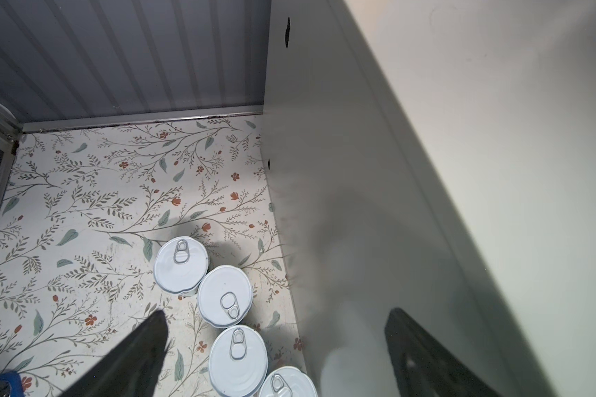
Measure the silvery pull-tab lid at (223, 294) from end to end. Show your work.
Physical size ~ 7.4 cm
Edges: (205, 276), (244, 316)
Apparent size = sqrt((244 - 205)**2 + (316 - 276)**2) = 56 px
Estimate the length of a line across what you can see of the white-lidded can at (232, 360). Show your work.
Physical size ~ 7.4 cm
Edges: (208, 360), (267, 360)
Apparent size = 267 - 208 = 59 px
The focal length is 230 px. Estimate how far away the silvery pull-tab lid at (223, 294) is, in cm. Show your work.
Distance = focal length * physical size / apparent size = 230 * 7.4 / 56 = 30.4 cm
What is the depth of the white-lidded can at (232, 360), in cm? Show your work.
Distance = focal length * physical size / apparent size = 230 * 7.4 / 59 = 28.8 cm
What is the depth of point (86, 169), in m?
0.44
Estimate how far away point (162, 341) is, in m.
0.09
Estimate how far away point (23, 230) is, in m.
0.38
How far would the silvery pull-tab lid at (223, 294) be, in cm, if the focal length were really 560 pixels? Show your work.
Distance = focal length * physical size / apparent size = 560 * 7.4 / 56 = 74.0 cm
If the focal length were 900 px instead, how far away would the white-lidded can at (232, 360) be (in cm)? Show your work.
Distance = focal length * physical size / apparent size = 900 * 7.4 / 59 = 112.9 cm
